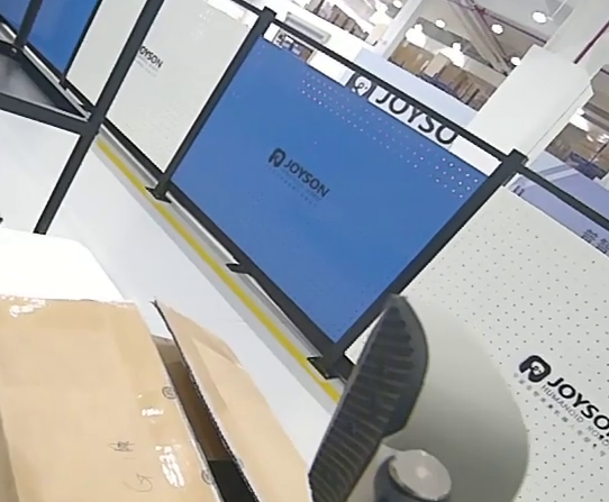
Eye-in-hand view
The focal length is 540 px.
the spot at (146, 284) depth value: 85 inches
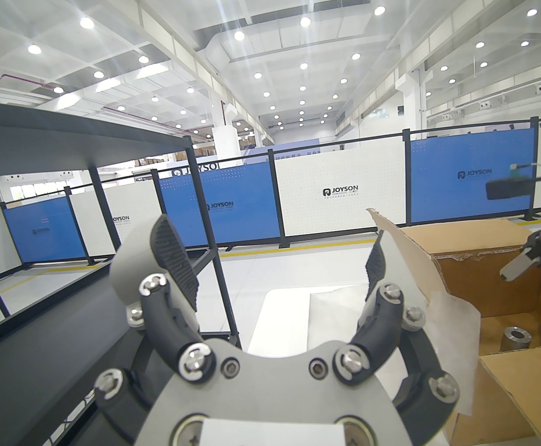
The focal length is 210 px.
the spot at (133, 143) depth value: 17 inches
